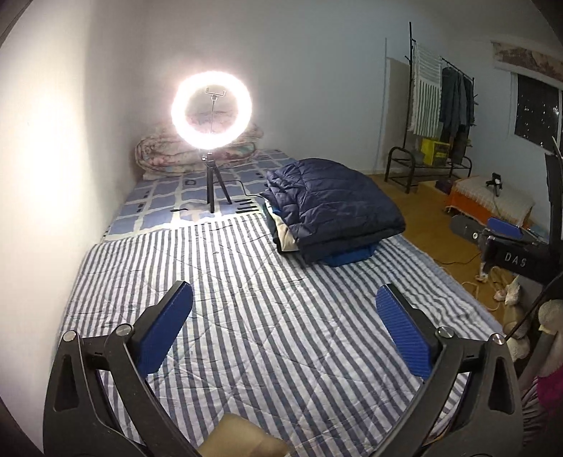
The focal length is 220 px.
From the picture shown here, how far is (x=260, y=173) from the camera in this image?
115.4 centimetres

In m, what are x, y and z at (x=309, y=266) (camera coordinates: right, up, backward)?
(0.067, -0.092, -0.531)

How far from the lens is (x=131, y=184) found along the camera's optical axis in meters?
0.996

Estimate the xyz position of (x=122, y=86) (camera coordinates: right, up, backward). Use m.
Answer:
(-0.833, 0.731, -0.760)

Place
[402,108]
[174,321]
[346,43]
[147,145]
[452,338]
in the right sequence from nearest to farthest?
1. [452,338]
2. [174,321]
3. [147,145]
4. [346,43]
5. [402,108]

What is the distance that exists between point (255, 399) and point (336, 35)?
222.1cm

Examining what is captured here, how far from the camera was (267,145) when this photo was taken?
5.447 ft

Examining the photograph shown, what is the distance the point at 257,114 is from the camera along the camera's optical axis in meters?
1.513

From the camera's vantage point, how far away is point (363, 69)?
1.549m

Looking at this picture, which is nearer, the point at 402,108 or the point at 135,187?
the point at 135,187

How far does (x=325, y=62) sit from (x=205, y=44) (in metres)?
0.962

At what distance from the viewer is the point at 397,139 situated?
2.025 metres

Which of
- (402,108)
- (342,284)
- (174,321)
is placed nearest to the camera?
(174,321)

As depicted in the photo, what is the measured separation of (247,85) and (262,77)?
13.4cm

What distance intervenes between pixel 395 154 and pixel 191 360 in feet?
7.761

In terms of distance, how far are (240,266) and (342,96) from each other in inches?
69.63

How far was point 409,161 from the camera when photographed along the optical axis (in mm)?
1902

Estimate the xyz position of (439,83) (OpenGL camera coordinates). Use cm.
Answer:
(153.9, 139.1, -140.1)

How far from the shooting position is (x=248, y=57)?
125.7 cm

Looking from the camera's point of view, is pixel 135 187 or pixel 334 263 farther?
pixel 135 187

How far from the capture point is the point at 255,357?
32.8cm

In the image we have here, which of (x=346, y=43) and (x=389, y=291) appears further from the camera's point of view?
(x=346, y=43)

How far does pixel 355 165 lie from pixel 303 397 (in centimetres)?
207.8
